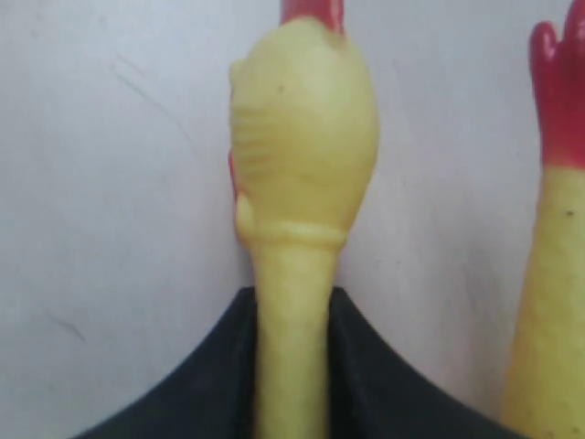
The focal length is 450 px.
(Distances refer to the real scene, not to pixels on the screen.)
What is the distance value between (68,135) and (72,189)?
18mm

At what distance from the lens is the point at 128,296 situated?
0.140 m

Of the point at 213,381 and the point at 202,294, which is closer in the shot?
the point at 213,381

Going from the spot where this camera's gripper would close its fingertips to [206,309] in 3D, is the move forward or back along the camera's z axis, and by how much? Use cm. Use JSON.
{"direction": "forward", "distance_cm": 2.5}

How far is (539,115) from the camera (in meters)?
0.119

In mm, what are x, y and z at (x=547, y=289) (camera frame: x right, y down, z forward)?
(65, 23, 115)

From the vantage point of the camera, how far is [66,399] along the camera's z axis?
134 millimetres

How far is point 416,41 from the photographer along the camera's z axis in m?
0.190

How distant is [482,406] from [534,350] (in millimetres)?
61

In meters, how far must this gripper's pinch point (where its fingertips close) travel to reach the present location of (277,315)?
0.027

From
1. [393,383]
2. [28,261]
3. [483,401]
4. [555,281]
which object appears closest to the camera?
[393,383]

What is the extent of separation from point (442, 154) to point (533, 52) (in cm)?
6.7

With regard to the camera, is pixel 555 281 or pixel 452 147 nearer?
pixel 555 281

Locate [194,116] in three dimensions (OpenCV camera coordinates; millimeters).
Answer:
(-34, -30, 159)

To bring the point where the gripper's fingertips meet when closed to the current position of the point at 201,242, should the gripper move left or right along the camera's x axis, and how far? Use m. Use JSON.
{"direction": "left", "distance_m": 0.029}

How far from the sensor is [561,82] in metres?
0.112

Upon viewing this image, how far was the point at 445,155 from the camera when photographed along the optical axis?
184 mm

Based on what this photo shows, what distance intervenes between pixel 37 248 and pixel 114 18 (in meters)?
0.082

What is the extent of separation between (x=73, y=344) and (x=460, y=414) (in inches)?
4.54

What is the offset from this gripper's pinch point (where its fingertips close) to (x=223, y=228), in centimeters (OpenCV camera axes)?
(-2.2, -2.3, 3.0)

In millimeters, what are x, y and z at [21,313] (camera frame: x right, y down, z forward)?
(-79, 33, 133)

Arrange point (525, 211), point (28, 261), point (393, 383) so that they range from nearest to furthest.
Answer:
point (393, 383), point (28, 261), point (525, 211)

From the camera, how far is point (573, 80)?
11.0 cm

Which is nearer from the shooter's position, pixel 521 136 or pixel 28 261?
pixel 28 261

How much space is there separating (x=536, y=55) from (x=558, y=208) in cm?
4.0

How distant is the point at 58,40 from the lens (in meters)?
0.152

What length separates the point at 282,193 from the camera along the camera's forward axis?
0.097 meters
